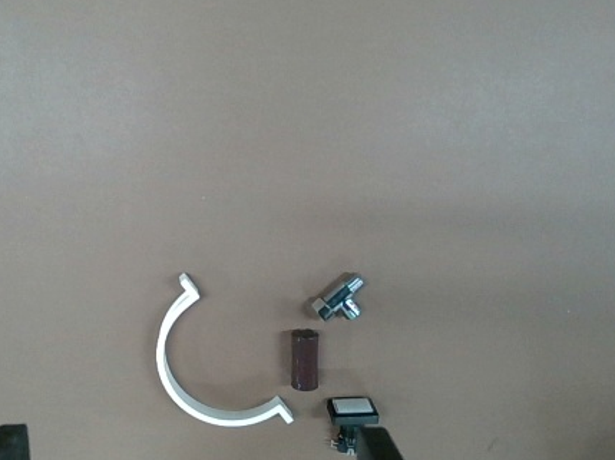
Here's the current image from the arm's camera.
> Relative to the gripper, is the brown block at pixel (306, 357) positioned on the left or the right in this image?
right
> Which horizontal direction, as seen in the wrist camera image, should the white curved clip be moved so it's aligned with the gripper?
right
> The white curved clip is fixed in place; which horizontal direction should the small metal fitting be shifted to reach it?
left
